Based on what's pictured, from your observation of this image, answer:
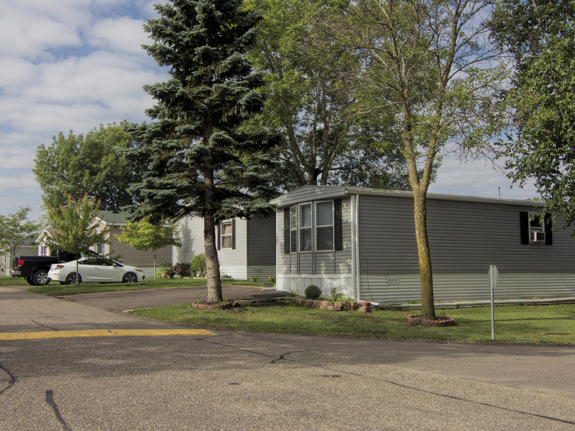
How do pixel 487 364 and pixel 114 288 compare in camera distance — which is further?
pixel 114 288

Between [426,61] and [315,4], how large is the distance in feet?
32.5

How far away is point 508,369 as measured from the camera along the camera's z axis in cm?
796

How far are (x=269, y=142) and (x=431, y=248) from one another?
6620mm

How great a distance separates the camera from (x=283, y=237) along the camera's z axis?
65.6ft

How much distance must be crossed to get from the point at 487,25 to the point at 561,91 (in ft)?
8.15

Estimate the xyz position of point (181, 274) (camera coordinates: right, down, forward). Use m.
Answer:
(-5.83, 3.25, 29.86)

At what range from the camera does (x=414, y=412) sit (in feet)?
17.2

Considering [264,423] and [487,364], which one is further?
[487,364]

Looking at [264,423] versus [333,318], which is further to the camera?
[333,318]

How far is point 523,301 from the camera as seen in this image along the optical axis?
19.0m

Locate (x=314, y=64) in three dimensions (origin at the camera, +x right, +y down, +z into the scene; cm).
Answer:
(93, -530, 1910)

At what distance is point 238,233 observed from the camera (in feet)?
86.3

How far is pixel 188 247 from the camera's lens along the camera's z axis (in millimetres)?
30484

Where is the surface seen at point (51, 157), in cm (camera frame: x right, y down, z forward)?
(-2199, -538, 5031)

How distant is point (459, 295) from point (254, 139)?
350 inches

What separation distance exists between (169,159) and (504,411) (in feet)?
39.1

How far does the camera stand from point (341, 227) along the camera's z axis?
56.6ft

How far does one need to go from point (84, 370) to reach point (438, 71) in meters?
11.6

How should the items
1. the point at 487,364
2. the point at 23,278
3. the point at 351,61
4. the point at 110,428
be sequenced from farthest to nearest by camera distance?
the point at 23,278 → the point at 351,61 → the point at 487,364 → the point at 110,428

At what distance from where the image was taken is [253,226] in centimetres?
2602

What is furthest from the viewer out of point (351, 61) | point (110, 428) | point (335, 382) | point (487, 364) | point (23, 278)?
point (23, 278)

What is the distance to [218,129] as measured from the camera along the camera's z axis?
15.4m
